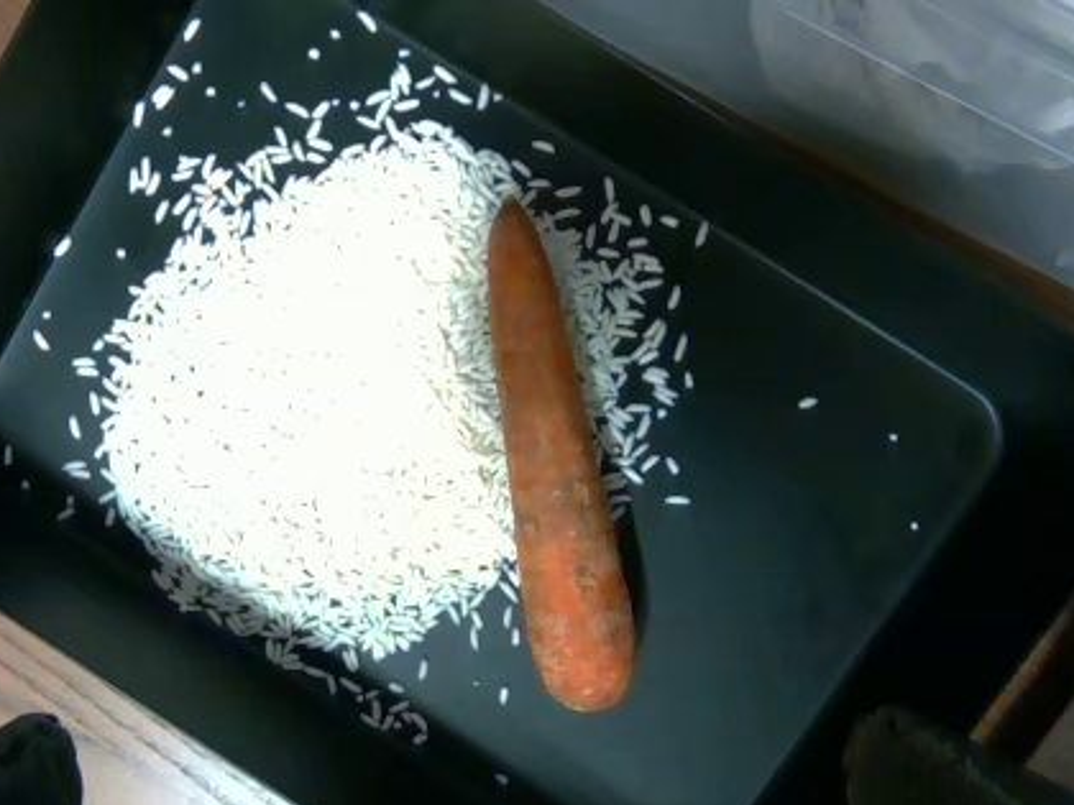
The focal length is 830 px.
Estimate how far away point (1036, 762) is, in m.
0.221
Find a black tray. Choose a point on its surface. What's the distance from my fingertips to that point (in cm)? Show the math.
Where the fingertips would meet: pixel (447, 755), depth ≈ 9.5 cm
Black tray: pixel (827, 612), depth ≈ 22.3 cm
Forward = object depth − fingertip depth = 22.3 − 9.5 = 12.8 cm
Right of the fingertips ≈ 10.1 cm
Down from the fingertips ≈ 0.7 cm
Straight-line distance = √(forward² + right² + down²) = √(12.8² + 10.1² + 0.7²) = 16.3 cm
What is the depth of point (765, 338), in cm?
21.9
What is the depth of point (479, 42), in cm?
20.7
